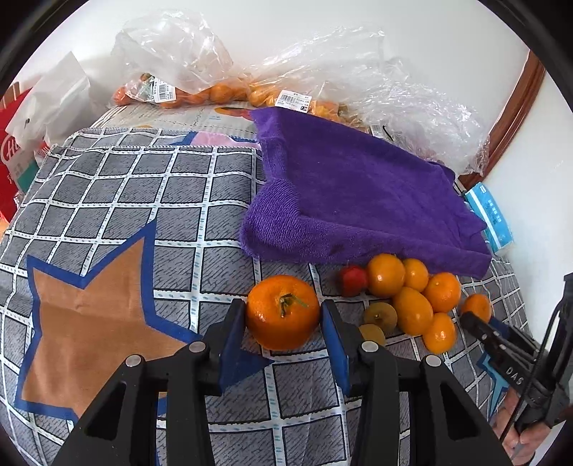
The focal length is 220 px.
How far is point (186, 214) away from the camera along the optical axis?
156 millimetres

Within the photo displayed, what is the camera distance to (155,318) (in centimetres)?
10.8

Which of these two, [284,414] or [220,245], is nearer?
[284,414]

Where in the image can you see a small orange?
[476, 305]

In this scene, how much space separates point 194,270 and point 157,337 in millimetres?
49

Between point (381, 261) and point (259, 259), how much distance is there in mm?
91

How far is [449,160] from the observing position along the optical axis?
0.40 meters

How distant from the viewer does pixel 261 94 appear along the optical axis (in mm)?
302

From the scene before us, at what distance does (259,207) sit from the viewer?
5.43 inches

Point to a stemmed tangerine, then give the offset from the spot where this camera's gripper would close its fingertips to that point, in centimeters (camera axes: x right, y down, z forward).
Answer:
(275, 329), offset (-0.3, 0.3, -3.1)

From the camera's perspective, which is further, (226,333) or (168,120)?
(168,120)

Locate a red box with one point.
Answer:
(11, 161)

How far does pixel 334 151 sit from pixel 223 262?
8.58 inches

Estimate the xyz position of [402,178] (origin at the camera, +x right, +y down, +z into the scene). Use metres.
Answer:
(0.187, -0.111, 0.296)

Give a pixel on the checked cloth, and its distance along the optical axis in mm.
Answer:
(143, 200), 153 mm

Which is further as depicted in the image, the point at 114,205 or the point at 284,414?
the point at 114,205

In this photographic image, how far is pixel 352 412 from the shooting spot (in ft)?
0.34

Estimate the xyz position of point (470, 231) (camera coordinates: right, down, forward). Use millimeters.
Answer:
(290, -27, 250)

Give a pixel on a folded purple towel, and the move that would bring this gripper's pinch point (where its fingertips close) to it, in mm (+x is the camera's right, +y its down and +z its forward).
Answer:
(358, 189), offset (86, -103, 105)

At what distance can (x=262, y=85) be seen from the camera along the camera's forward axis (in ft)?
0.97

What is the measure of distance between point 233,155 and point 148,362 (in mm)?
199

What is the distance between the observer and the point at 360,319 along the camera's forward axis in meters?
0.15
